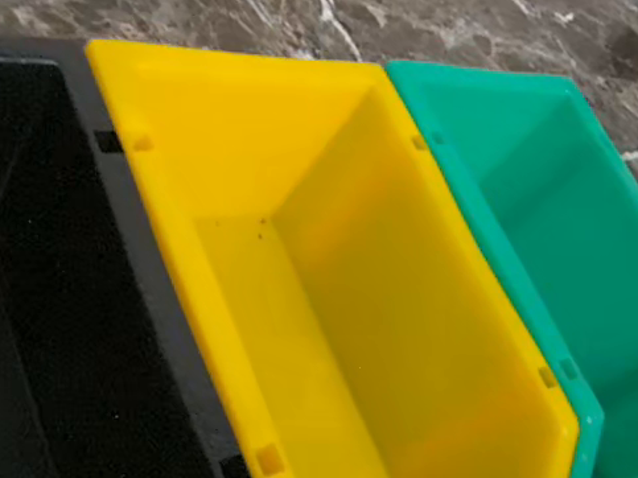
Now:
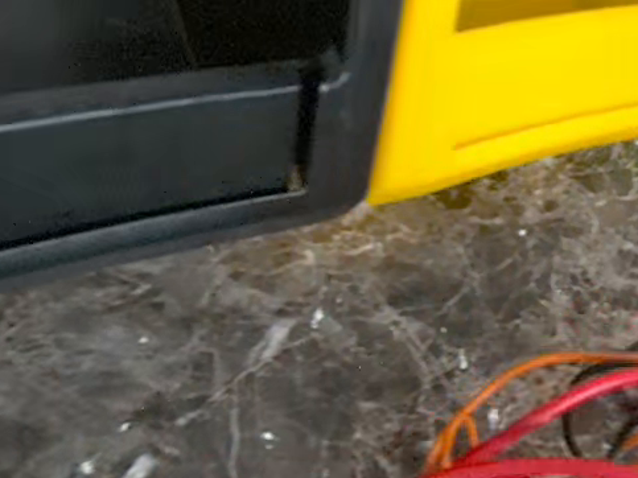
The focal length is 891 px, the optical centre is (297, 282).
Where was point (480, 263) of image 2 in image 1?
out of view
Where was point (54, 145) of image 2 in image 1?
out of view
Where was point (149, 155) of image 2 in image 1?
out of view
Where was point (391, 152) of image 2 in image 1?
out of view
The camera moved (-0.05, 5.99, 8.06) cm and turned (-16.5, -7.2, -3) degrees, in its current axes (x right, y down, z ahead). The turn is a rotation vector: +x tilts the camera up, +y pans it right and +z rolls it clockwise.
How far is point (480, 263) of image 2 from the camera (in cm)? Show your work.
Same point in image 1: out of view, so can't triangulate
Depth ~ 20.9 cm
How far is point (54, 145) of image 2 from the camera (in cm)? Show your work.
Same point in image 1: out of view, so can't triangulate
Depth ~ 12.6 cm
